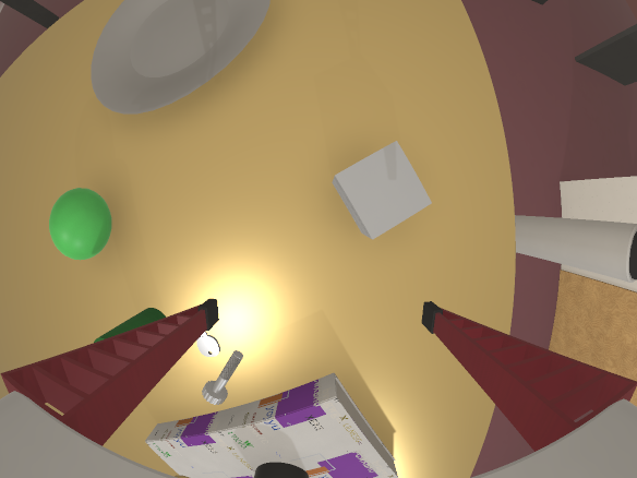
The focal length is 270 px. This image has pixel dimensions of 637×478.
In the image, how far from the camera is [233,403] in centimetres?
23.0

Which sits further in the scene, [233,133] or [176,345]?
[233,133]

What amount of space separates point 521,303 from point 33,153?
1.653m

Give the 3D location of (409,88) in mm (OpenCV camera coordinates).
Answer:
(78, -129, 195)

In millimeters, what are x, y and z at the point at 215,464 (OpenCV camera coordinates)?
(-113, 246, 203)

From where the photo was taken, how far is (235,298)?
0.711 ft

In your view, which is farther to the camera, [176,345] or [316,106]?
[316,106]

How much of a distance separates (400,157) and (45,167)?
41.0 centimetres

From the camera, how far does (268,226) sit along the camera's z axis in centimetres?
21.0

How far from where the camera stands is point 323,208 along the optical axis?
0.681 feet

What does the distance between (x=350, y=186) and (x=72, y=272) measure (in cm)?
32.4

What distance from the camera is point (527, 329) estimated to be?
3.339 feet

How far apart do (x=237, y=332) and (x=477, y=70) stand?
336mm

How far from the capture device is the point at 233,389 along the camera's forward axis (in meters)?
0.228

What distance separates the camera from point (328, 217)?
208 millimetres

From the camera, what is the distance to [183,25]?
0.604ft

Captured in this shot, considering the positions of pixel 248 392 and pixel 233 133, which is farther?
pixel 248 392
